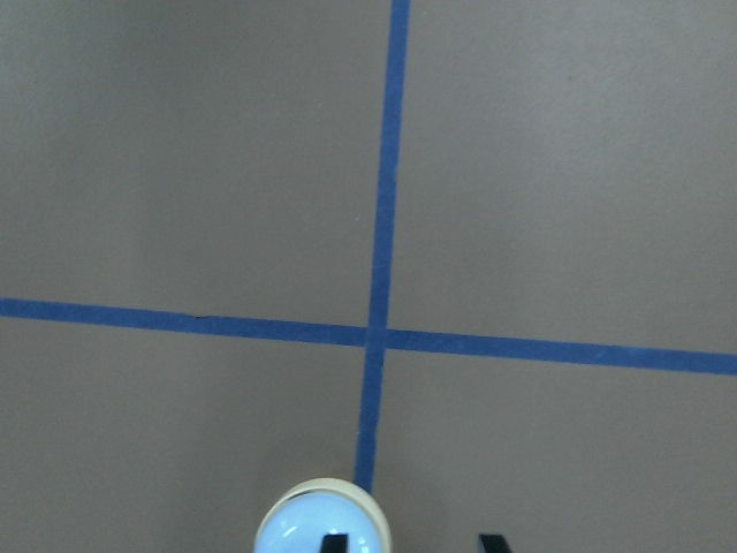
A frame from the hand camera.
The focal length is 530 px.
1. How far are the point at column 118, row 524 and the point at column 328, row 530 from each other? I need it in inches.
4.7 inches
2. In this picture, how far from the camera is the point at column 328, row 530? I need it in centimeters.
22.8 centimeters
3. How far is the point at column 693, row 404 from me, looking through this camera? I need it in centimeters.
24.9 centimeters
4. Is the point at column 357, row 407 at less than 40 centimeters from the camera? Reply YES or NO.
YES
